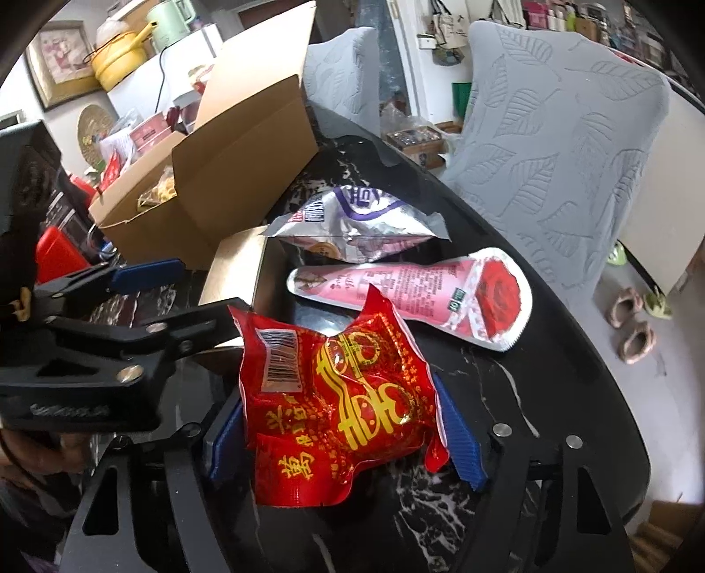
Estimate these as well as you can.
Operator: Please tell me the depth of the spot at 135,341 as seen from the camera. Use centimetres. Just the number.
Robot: 6.6
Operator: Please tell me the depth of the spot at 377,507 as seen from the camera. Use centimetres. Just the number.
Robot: 10.0
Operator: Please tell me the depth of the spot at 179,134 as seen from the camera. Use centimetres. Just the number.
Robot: 34.1
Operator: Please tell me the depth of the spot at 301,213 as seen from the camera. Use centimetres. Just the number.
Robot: 16.8
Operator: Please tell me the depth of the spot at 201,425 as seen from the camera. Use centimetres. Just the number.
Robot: 7.4
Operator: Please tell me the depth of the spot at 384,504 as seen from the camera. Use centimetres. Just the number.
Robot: 10.1
